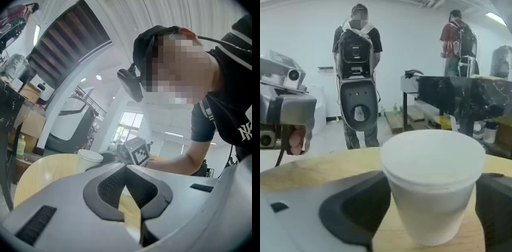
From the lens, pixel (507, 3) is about 88.5cm away.
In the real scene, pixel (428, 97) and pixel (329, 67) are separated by 248.2cm, point to point.
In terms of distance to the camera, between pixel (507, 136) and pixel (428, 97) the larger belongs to pixel (507, 136).
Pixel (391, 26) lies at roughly 231.0cm from the camera.
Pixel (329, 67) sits 247.3cm from the camera.
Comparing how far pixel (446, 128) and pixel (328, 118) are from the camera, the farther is pixel (328, 118).
